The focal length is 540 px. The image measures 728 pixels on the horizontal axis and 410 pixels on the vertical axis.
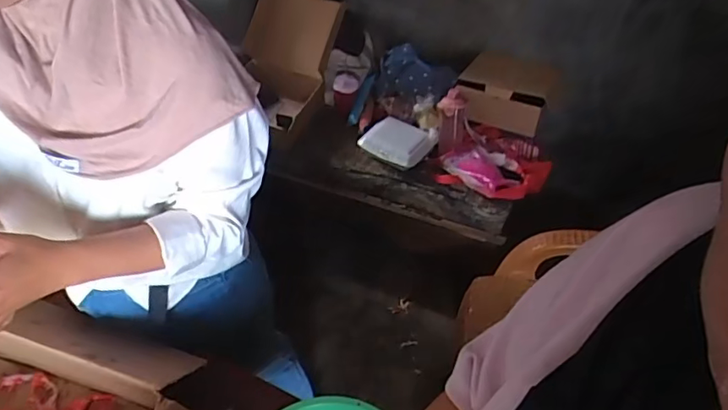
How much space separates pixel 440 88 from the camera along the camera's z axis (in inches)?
68.12

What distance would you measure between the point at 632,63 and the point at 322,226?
102.4 cm

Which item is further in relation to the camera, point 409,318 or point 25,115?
point 409,318

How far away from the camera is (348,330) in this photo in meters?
1.597

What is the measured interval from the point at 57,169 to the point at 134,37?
0.161 m

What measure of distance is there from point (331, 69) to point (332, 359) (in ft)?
2.975

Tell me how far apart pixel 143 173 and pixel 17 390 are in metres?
0.426

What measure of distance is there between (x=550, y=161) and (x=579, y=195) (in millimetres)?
161

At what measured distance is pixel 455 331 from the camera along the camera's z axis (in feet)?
5.258

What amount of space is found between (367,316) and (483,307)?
0.433 metres

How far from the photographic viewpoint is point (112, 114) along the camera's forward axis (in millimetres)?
554

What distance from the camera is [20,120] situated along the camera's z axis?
1.840ft

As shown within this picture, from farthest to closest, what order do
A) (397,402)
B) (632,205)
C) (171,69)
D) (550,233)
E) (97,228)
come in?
(632,205) > (397,402) > (550,233) > (97,228) > (171,69)

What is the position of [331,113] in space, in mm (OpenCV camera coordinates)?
(-102, -282, 1664)

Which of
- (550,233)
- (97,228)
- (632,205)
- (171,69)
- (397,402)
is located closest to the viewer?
(171,69)

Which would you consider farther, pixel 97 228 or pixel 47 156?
pixel 97 228

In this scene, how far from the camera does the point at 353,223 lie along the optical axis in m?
1.547

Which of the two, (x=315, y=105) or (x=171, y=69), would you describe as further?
(x=315, y=105)

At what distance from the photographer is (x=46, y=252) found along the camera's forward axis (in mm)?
527

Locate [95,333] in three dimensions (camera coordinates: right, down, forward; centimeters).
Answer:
(-36.1, 17.3, 72.8)

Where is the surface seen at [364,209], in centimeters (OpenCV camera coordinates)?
(0.3, 1.2, 154.4)

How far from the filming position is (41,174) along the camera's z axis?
577mm

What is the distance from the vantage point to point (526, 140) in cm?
164.1
